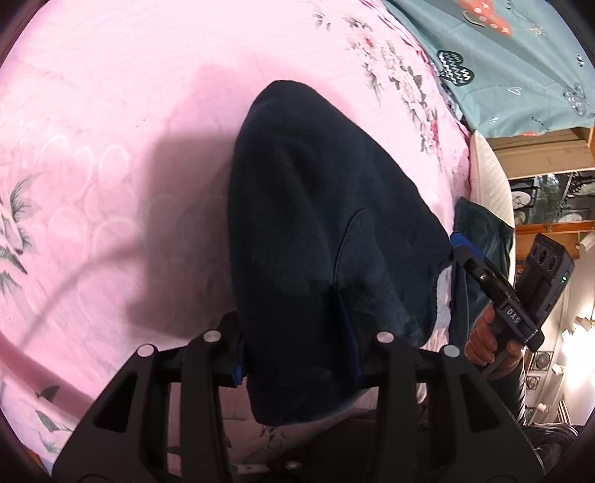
Give me the depth of the dark navy pants near (317, 242). No need to be exact. Answer in a sentence.
The depth of the dark navy pants near (317, 242) is 11 cm.
The point at (154, 324) — depth? No need to be exact. Answer in a sentence.
The scene depth at the point at (154, 324) is 11 cm.
distance from camera to the point at (341, 217)? No need to be exact. Answer in a sentence.
The point at (341, 217) is at a depth of 13 cm.
Quick one: depth of the point at (197, 81)? No need to be exact. Answer in a sentence.
Seen from the camera, the point at (197, 81) lies at a depth of 12 cm.
In this picture, how far from the camera is the point at (248, 131)? No need to be exact. Answer in a sentence.
Measured from the camera, the point at (248, 131) is 11 cm away.
please estimate depth for the point at (285, 327)
No need to be exact. Answer in a sentence.
The camera sees the point at (285, 327) at a depth of 9 cm.
What is the true 3D distance from the dark navy pants near (317, 242) to the point at (321, 336)? No need to be exact. Answer in a sentence.
Going straight from the dark navy pants near (317, 242) to the point at (321, 336) covers 4 cm.
What's the length of the vector from the point at (197, 81) to the point at (248, 131)? No need to be exact. Reply in plain English.
Straight-line distance, the point at (197, 81) to the point at (248, 131): 7 cm.
